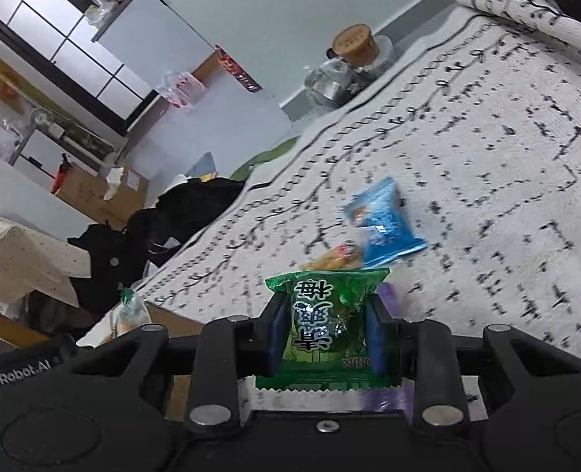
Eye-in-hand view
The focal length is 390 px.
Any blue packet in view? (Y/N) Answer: Y
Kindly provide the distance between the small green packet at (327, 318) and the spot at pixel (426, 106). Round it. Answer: 0.25 meters
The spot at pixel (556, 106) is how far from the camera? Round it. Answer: 0.22 meters
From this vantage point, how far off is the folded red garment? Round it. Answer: I'd need a view that shows the folded red garment, and this one doesn't.
